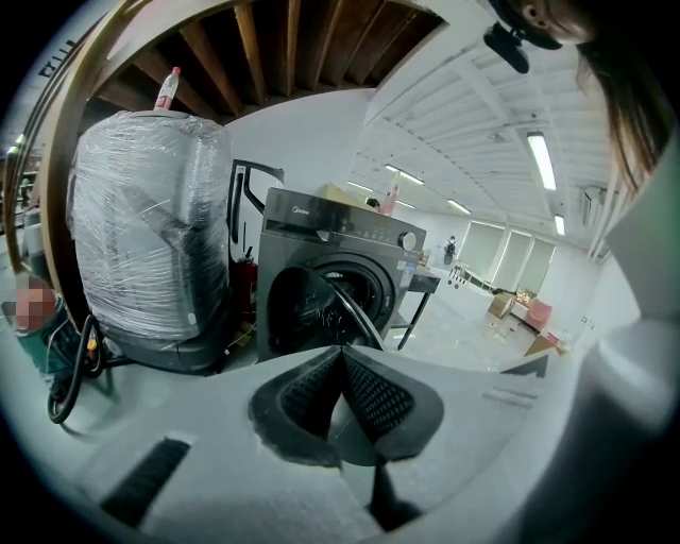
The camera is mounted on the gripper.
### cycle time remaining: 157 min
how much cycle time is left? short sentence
There are 157 minutes left in the cycle.

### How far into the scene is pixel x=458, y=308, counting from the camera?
286.2 cm

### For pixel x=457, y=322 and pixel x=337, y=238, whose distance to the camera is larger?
pixel x=457, y=322

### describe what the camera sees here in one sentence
A fisheye view past a gripper shows a dark Midea washer with its door open, next to a tall plastic-wrapped object under wooden stairs, with a bright white room behind.

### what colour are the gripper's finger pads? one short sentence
The finger pads are black.

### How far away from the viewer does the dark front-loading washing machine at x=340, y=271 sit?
55.5 cm

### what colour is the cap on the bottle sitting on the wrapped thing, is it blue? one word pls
Red

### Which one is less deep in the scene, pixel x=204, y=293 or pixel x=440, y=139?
pixel x=204, y=293

